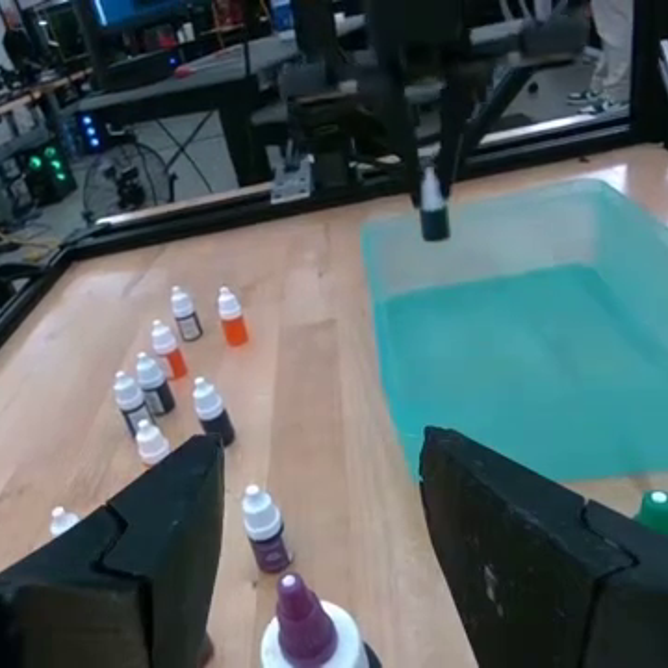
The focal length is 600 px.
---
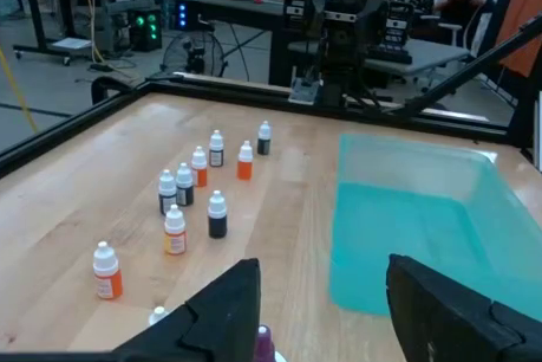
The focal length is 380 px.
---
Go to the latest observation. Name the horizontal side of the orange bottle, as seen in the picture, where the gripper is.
right
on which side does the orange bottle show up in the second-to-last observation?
left
